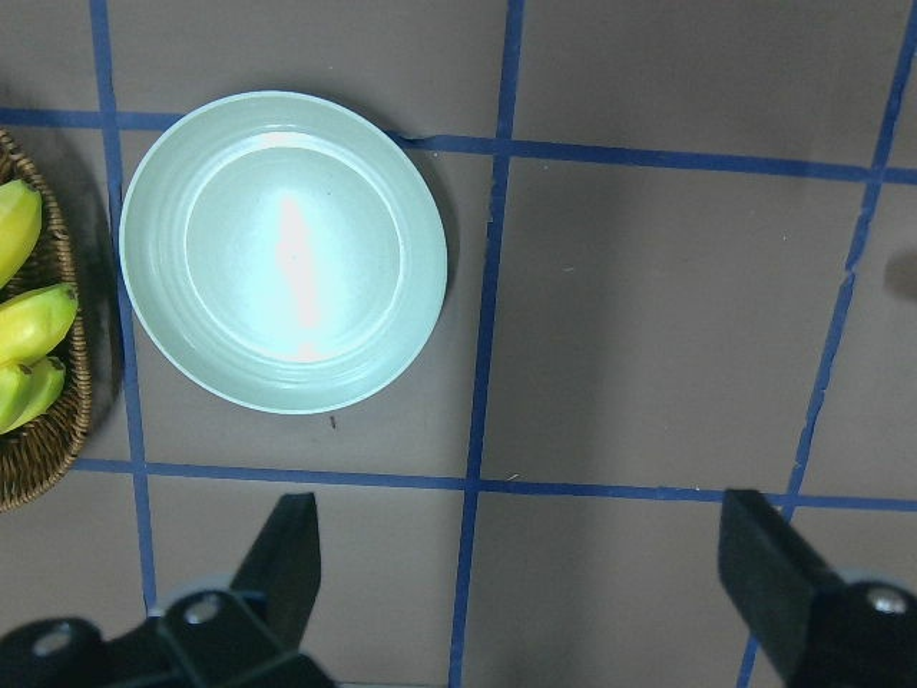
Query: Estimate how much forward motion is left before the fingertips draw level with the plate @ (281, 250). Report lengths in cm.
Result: 27.4
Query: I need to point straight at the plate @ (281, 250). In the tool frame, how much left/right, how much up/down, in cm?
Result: left: 13.7, up: 4.1
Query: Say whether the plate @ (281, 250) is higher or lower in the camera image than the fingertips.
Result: higher
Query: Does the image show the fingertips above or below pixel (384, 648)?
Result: above
